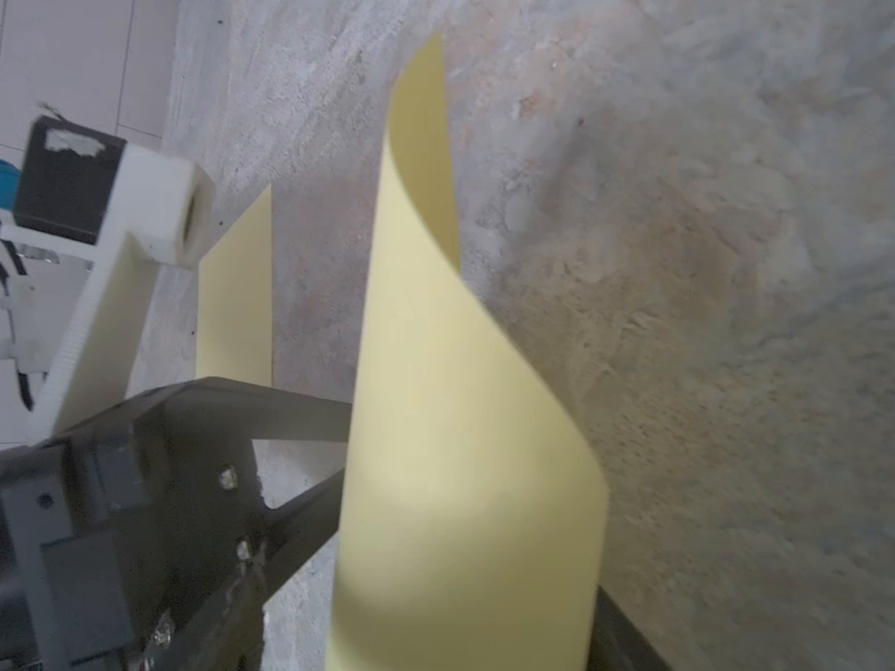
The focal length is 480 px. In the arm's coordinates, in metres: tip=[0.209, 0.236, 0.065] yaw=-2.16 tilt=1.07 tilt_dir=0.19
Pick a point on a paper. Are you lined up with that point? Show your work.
Paper: at (238, 263)
Where the gripper would land, going straight down: (572, 549)
Gap right in the image: about -0.256 m
Gap up in the image: about 0.135 m
Image right, in the arm's axes = (cos(yaw), sin(yaw)) = (cos(-2.16), sin(-2.16)) = (-0.556, -0.831)
Image up, in the arm's axes = (-sin(yaw), cos(yaw)) = (0.831, -0.556)
Move = gap right * image right + gap up * image up = -0.256 * (-0.556, -0.831) + 0.135 * (0.831, -0.556) = (0.255, 0.138) m
New position = tip + move = (0.209, 0.236) + (0.255, 0.138) = (0.464, 0.374) m
Distance to move = sqrt(0.255^2 + 0.138^2) = 0.290 m
Lined up (within 0.02 m)? 0.290 >= 0.02, so no
